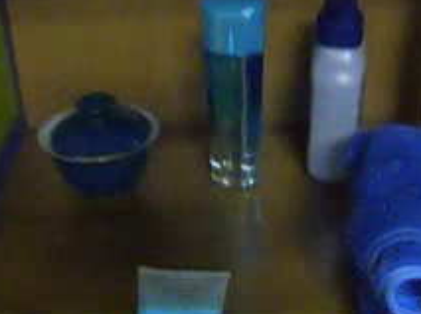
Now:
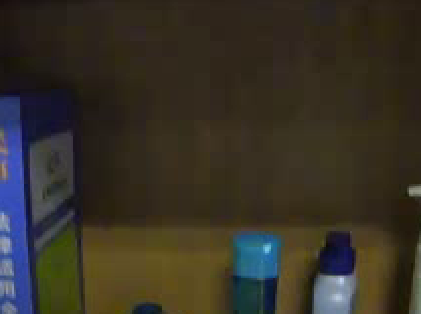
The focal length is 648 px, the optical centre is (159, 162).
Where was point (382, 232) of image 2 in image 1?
out of view
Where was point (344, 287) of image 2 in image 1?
[351, 64]
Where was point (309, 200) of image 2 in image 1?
out of view
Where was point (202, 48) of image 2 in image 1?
out of view
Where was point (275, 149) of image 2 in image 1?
out of view
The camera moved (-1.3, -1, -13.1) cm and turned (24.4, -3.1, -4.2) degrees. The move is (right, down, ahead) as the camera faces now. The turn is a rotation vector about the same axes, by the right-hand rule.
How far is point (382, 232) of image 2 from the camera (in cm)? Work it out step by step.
In image 1: out of view, so can't triangulate
Depth ≈ 56.7 cm
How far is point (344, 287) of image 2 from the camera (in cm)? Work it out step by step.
In image 1: (351, 64)
Lens distortion: too large to triangulate
Depth ≈ 48.7 cm
